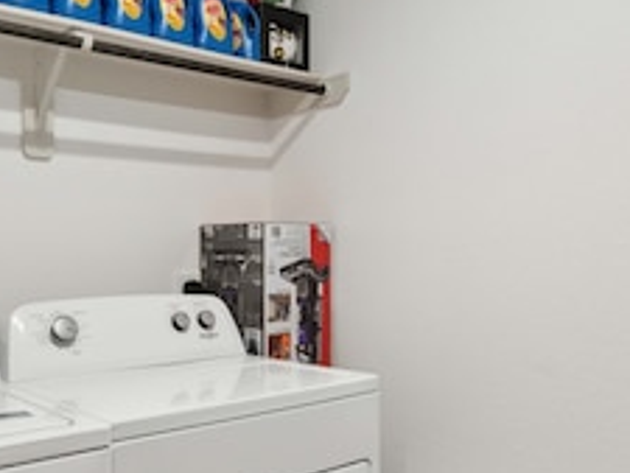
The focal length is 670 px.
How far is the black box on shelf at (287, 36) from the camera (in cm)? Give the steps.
Edge pixels: (283, 6), (284, 66)
Actual size ≈ 19.3 cm
Size in pixels = √((284 - 283)² + (66 - 6)²) = 60 px
Depth = focal length × actual size / size in pixels = 670 × 19.3 / 60 = 215.5 cm
